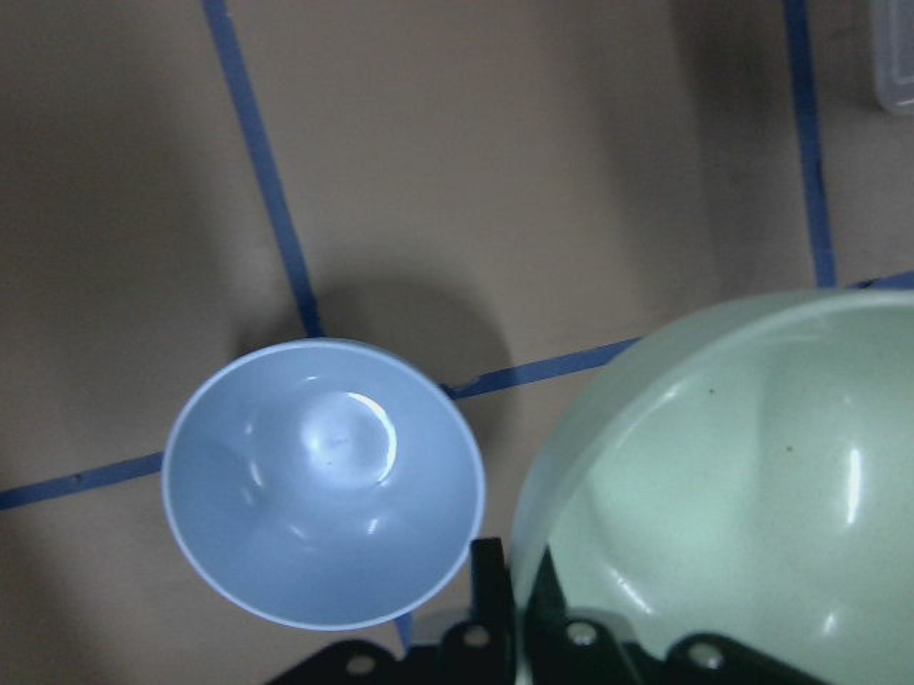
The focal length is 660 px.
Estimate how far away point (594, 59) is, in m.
0.29
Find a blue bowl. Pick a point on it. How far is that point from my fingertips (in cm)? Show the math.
Where the fingertips would meet: pixel (508, 581), depth ~ 16.0 cm
Blue bowl: pixel (324, 481), depth ~ 33.1 cm
Ahead = object depth - fingertip depth = 33.1 - 16.0 = 17.1 cm
Right of the fingertips ~ -7.9 cm
Down from the fingertips ~ 1.2 cm
Straight-line distance = sqrt(ahead**2 + right**2 + down**2) = sqrt(17.1**2 + (-7.9)**2 + 1.2**2) = 18.9 cm
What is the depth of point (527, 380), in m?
0.33
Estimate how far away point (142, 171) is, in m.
0.30
